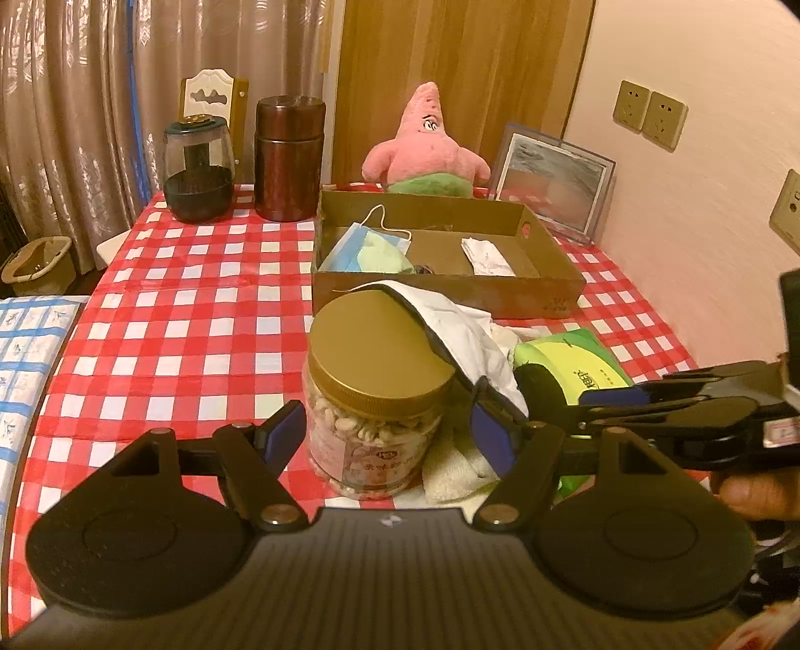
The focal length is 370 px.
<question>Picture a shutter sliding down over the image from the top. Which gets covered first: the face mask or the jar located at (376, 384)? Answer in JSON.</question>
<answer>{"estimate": "the face mask"}</answer>
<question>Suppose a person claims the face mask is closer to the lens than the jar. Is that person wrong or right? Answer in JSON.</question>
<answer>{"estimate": "wrong"}</answer>
